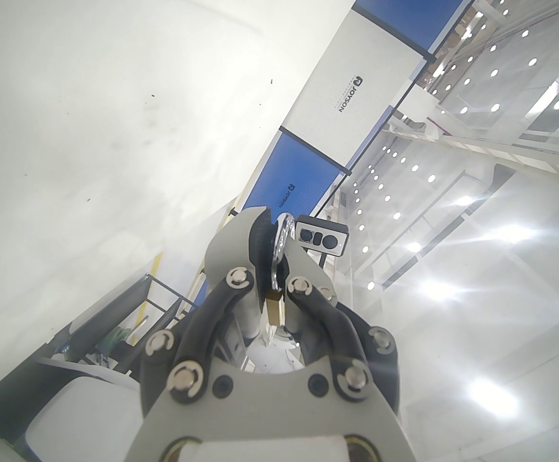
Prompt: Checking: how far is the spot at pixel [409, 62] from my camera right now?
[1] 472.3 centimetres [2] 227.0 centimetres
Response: [2]

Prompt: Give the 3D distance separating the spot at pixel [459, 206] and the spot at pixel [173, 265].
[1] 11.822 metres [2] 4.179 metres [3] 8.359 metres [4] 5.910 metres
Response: [4]

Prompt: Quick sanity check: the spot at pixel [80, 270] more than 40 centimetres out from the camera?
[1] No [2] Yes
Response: [1]

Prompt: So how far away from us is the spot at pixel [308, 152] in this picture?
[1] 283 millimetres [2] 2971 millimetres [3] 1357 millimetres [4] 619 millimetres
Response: [2]

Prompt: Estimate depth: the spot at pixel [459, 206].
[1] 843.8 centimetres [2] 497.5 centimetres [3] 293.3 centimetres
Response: [2]

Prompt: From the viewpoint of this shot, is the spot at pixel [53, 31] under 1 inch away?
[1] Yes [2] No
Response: [2]

